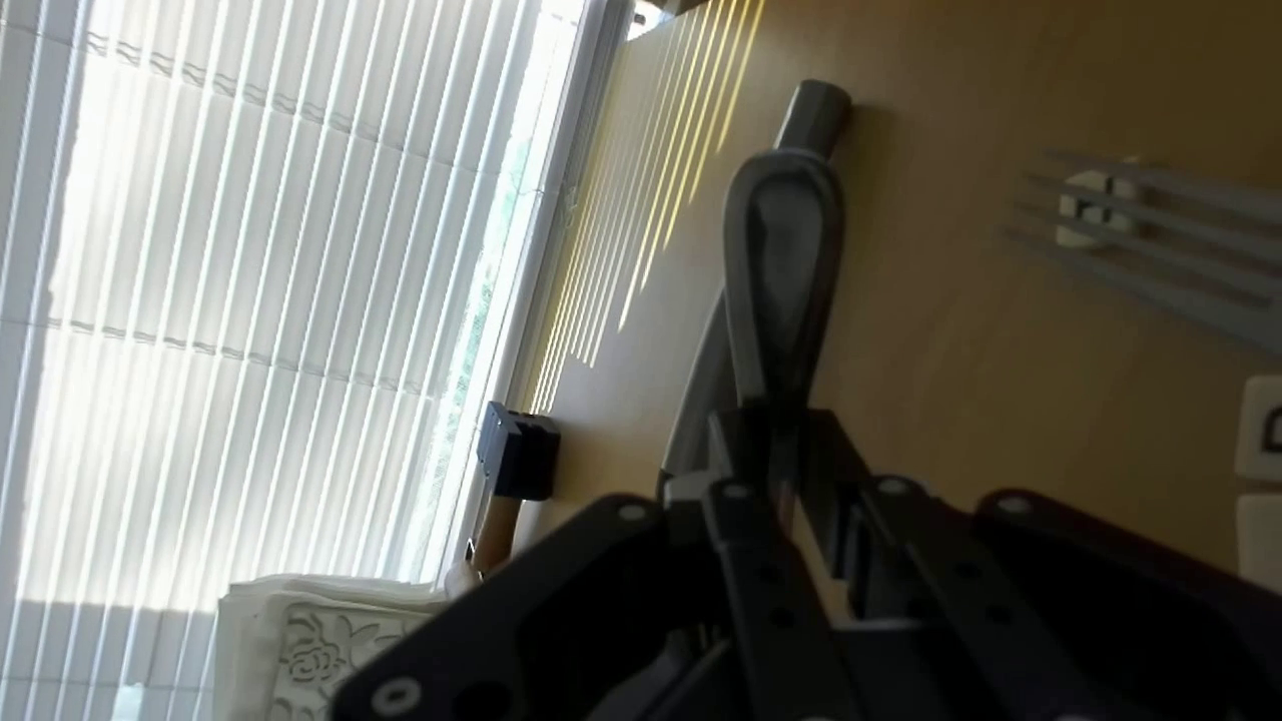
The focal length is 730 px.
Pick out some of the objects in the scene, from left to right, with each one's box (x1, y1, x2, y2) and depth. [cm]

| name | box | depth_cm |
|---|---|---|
| white window blind | [0, 0, 585, 721] | 59.9 |
| small black box | [477, 402, 560, 501] | 51.7 |

